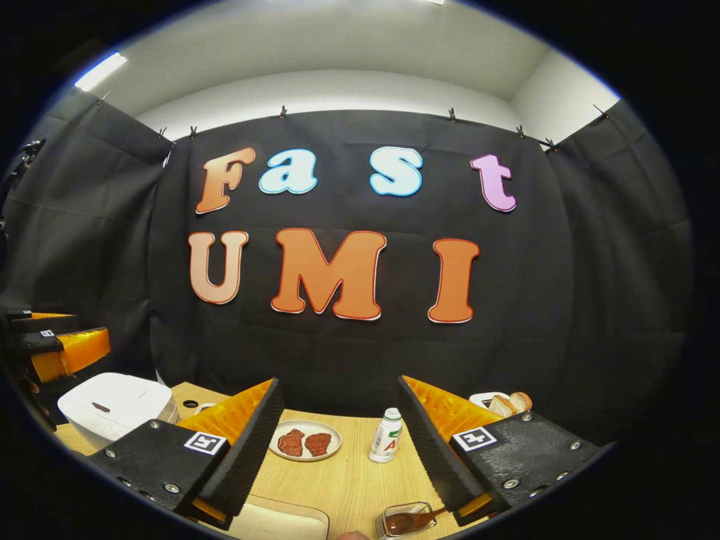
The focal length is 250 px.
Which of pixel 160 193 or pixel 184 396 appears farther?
pixel 160 193

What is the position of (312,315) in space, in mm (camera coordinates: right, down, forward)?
(-166, 182, 825)

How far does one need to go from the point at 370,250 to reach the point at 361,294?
0.172 meters

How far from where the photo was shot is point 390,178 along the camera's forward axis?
862 millimetres

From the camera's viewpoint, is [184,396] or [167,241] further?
[167,241]

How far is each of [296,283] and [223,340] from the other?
429 mm

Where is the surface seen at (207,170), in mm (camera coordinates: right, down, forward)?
(-707, -547, 886)

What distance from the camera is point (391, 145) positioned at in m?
0.880

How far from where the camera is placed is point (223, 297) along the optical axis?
84.4cm

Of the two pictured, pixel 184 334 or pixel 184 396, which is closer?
pixel 184 396

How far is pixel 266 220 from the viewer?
0.858m

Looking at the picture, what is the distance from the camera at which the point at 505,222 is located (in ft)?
2.703

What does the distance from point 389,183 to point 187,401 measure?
1.215 meters

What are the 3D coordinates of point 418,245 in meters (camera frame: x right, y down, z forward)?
(0.208, -0.097, 0.827)

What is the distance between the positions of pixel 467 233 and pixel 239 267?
87.3cm

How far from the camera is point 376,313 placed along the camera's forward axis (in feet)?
2.668

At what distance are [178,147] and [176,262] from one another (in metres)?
0.781

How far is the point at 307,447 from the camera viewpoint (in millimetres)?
471

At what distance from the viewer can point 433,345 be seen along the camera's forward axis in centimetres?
79.0

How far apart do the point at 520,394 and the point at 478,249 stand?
581 millimetres

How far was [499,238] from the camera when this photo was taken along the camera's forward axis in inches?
32.18
